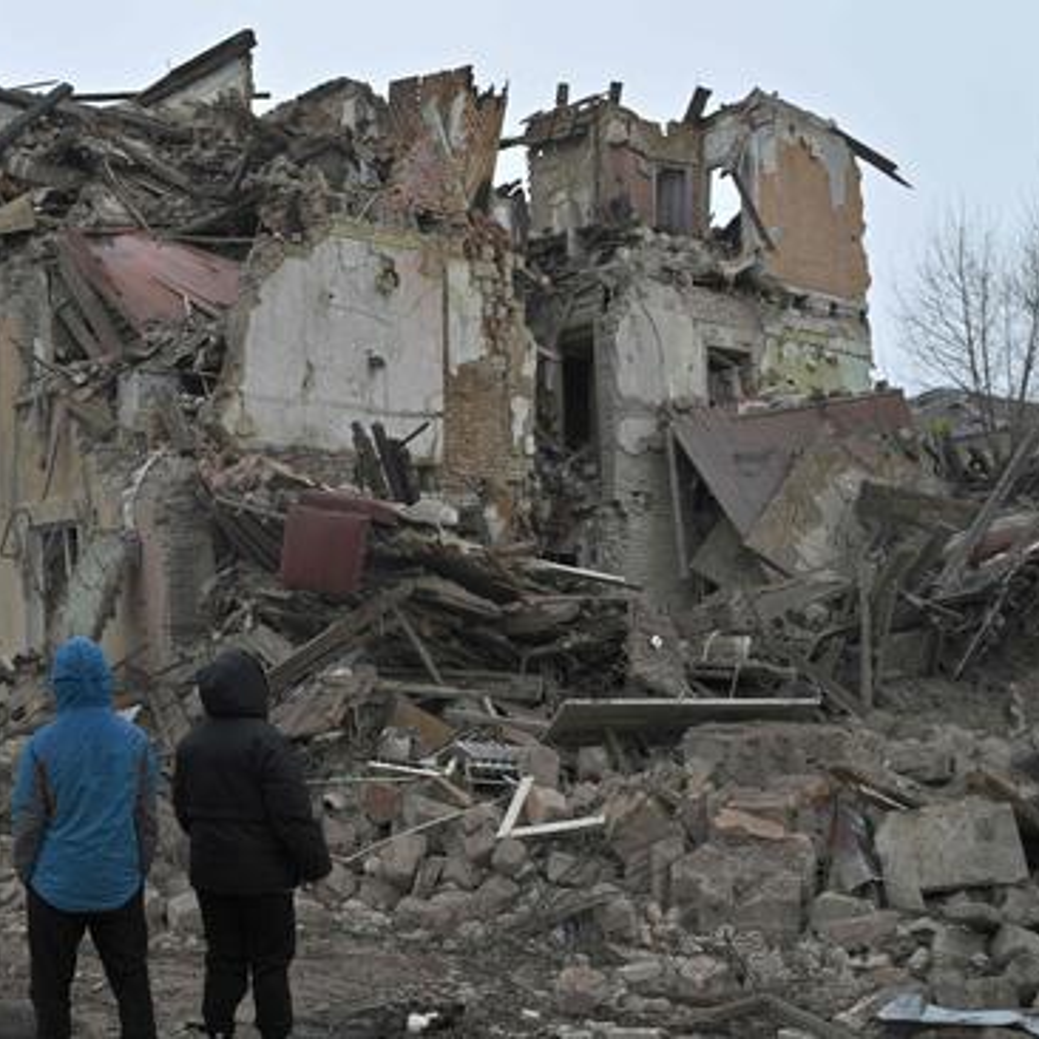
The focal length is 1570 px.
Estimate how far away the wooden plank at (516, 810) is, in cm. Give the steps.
Endpoints: (531, 775), (506, 839)
Physical span ≈ 40.8 cm
Apparent span = √((531 - 506)² + (839 - 775)²) = 69 px
Distance from the camera = focal length · physical span / apparent span = 1570 · 40.8 / 69 = 928.3 cm
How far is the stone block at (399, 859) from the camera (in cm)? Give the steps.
Endpoints: (419, 833), (395, 890)
Physical span ≈ 35.7 cm
Apparent span = √((419 - 395)² + (890 - 833)²) = 62 px
Distance from the camera = focal length · physical span / apparent span = 1570 · 35.7 / 62 = 904.0 cm
